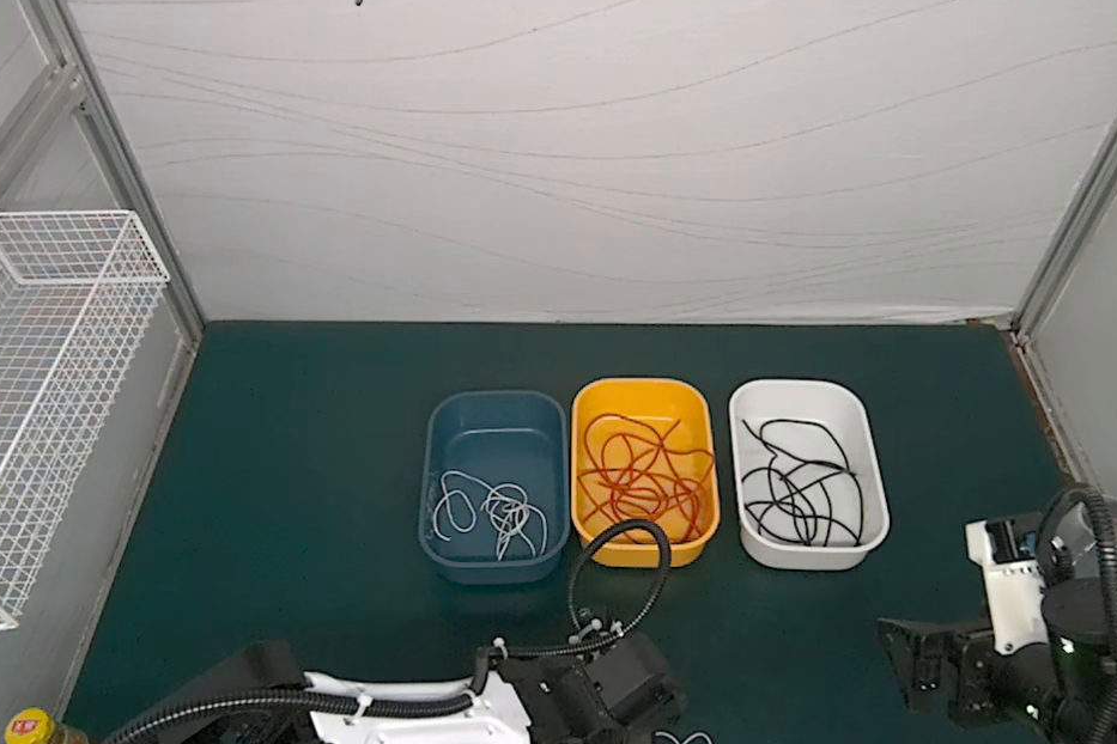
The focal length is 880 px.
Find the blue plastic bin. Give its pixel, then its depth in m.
(497, 465), 1.082 m
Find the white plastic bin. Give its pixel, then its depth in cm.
(812, 493), 104.8 cm
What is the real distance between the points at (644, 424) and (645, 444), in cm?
3.3
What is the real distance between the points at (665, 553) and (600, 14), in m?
0.573
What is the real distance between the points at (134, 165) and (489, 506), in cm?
59.2
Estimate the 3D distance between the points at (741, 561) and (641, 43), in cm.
58.0
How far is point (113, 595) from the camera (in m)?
0.971
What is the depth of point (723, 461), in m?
1.019
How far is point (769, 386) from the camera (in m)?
1.082
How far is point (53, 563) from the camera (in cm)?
63.6
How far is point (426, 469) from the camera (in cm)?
99.9
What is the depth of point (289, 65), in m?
0.961
